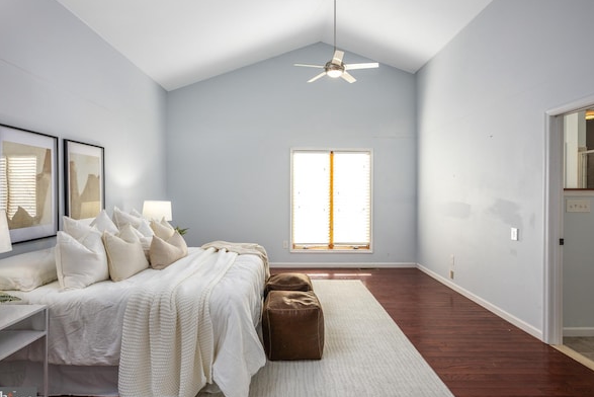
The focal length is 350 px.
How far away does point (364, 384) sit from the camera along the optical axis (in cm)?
255

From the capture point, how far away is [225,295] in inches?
96.7

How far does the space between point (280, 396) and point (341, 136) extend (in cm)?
479

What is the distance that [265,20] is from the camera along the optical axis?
4890 mm

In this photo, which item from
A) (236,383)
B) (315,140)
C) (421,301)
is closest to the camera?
(236,383)

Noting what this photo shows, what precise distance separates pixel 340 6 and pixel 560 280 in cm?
421

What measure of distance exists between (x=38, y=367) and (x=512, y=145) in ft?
15.0

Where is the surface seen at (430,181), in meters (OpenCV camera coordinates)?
(2.20, -0.28, 5.89)

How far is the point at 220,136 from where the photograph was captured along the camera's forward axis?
6340 millimetres

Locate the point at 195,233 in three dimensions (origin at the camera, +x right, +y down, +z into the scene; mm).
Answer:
(-1820, 625, 6343)

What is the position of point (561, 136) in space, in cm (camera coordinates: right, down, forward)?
(238, -56, 324)

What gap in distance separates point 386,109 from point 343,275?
3.05 meters

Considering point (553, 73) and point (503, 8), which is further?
point (503, 8)

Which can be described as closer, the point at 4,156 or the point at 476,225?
the point at 4,156

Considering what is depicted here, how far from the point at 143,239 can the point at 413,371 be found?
2675 millimetres

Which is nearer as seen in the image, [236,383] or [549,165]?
[236,383]

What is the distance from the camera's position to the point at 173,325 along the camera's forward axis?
2324mm

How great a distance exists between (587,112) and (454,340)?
4.63 m

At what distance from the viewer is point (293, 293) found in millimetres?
3283

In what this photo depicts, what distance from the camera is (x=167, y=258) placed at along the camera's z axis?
3.28 m

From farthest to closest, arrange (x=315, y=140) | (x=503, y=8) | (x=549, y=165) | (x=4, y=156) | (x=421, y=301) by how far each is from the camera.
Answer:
(x=315, y=140) → (x=421, y=301) → (x=503, y=8) → (x=549, y=165) → (x=4, y=156)

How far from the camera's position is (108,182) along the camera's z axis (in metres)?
4.40

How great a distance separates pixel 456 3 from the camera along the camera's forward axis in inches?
167
